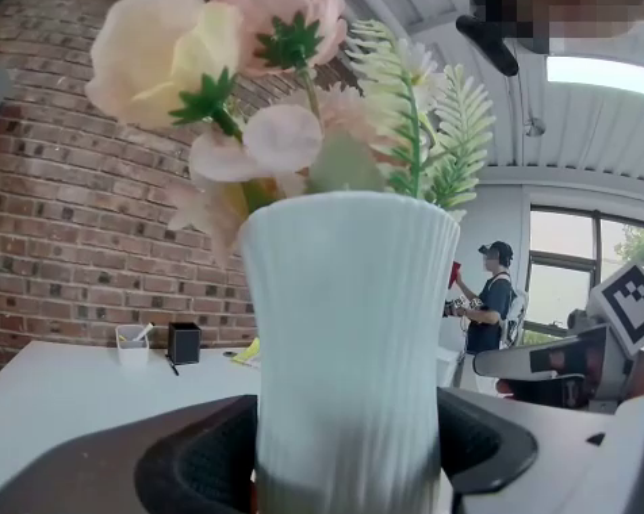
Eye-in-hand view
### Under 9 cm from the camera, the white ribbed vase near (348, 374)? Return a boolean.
true

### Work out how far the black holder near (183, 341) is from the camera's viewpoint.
53.7 cm

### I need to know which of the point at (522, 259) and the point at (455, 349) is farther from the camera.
the point at (522, 259)

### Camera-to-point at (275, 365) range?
5.8 cm

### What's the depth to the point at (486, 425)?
3.6 cm

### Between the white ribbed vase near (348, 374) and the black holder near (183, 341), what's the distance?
69.3 cm

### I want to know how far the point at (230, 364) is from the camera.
61.9 cm

